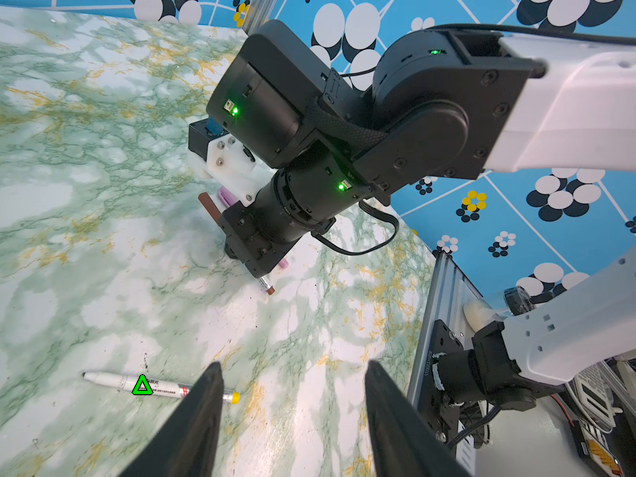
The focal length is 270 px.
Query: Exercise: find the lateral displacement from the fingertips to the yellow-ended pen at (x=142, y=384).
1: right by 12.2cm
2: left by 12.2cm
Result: 2
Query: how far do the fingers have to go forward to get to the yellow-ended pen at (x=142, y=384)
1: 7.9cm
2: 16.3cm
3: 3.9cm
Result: 1
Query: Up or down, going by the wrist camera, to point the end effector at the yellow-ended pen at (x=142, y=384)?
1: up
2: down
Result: 2
